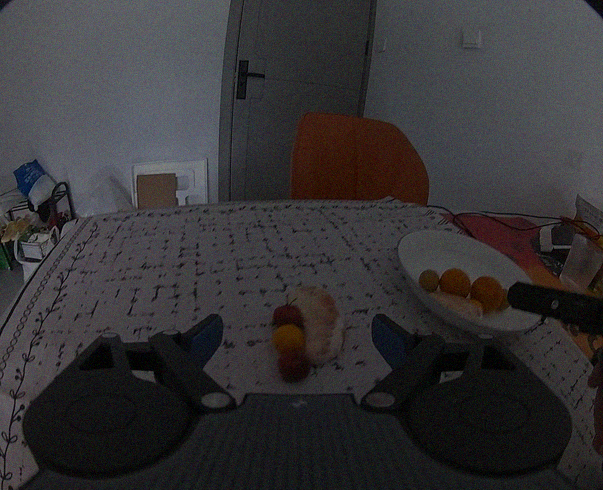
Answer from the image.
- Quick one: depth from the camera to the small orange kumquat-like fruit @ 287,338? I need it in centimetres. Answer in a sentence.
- In this image, the depth of the small orange kumquat-like fruit @ 287,338 is roughly 21.4 cm.
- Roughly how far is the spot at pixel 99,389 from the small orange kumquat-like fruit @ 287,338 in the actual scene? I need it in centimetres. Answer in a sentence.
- The Euclidean distance from the spot at pixel 99,389 to the small orange kumquat-like fruit @ 287,338 measures 17.0 cm.
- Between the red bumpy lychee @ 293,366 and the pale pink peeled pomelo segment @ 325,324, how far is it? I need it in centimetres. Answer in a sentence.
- The real-world distance between the pale pink peeled pomelo segment @ 325,324 and the red bumpy lychee @ 293,366 is approximately 5.5 cm.
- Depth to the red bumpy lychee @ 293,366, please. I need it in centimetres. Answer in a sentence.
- The range from the camera to the red bumpy lychee @ 293,366 is 19.3 cm.
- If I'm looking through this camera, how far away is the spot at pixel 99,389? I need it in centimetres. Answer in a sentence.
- The camera's distance to the spot at pixel 99,389 comes out to 5.2 cm.
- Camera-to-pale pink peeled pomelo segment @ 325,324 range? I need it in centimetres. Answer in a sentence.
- The camera's distance to the pale pink peeled pomelo segment @ 325,324 comes out to 23.7 cm.
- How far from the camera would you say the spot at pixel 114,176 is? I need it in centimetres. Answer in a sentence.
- The range from the camera to the spot at pixel 114,176 is 140.0 cm.
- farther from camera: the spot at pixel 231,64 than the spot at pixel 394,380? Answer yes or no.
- Yes.
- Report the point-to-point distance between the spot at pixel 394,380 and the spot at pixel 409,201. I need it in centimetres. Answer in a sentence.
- The spot at pixel 409,201 lies at a distance from the spot at pixel 394,380 of about 84.8 cm.
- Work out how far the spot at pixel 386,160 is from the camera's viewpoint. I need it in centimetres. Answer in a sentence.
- The z-distance from the camera to the spot at pixel 386,160 is 82.1 cm.
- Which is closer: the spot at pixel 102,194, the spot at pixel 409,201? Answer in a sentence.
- Of the spot at pixel 102,194 and the spot at pixel 409,201, the lower depth value goes to the spot at pixel 409,201.
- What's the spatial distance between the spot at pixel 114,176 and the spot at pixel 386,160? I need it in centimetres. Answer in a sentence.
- As the crow flies, the spot at pixel 114,176 to the spot at pixel 386,160 is 152.6 cm.
